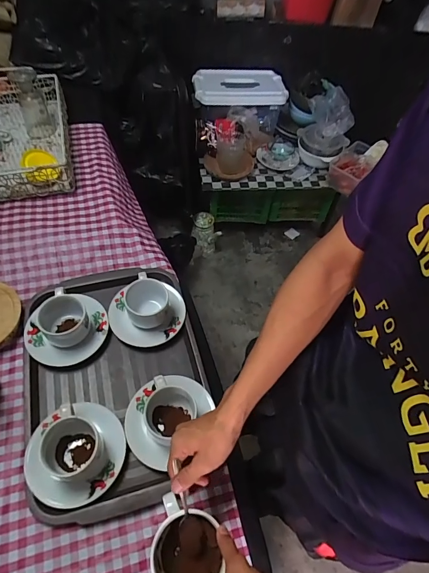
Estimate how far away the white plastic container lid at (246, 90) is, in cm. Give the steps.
Edges: (193, 90), (288, 91)
Physical size ≈ 39.6 cm
Size in the image = √((288 − 193)² + (91 − 90)²) = 95 px
Focal length ≈ 350 px
Distance = focal length × physical size ÷ size in the image = 350 × 39.6 ÷ 95 = 145.9 cm
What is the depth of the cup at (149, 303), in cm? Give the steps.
Edges: (147, 277), (147, 330)
Physical size ≈ 10.1 cm
Size in the image = 330 − 277 = 53 px
Distance = focal length × physical size ÷ size in the image = 350 × 10.1 ÷ 53 = 66.7 cm
